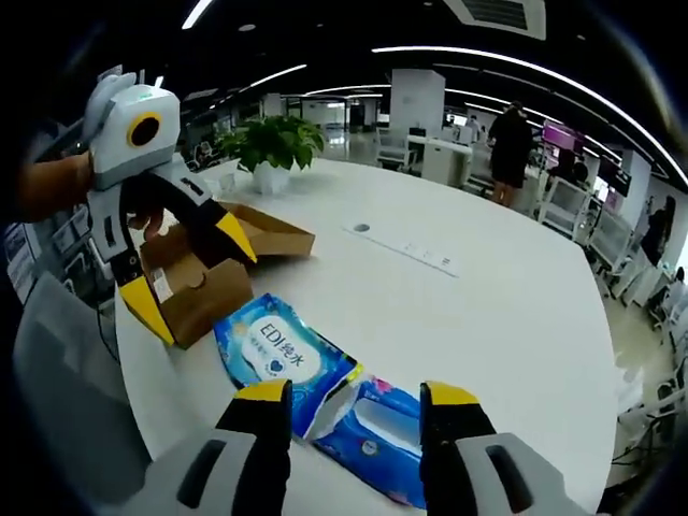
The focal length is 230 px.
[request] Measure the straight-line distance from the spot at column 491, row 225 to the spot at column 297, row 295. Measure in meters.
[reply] 0.608 meters
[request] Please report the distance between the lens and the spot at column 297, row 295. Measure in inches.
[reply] 14.4 inches
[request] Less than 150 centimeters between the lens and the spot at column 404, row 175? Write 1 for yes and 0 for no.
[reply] 1
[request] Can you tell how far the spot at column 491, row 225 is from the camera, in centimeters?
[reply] 60.9 centimeters
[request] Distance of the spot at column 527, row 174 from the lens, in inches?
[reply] 76.4 inches
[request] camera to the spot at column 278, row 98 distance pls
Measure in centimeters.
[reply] 449.3 centimeters
